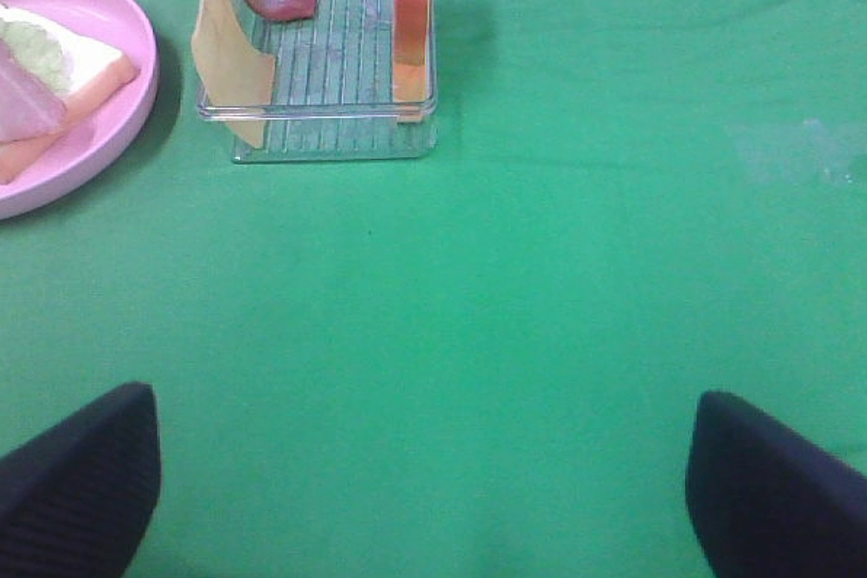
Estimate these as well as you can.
Prompt: Taking the green cloth located at <426, 370> as the fixed target, in which direction, right or left, must the bacon strip located at <10, 105> travel within the frame?
Response: right

Prompt: vertically in the picture, does the bacon strip located at <10, 105> go down or up to reach the green cloth located at <426, 370>?
Response: down

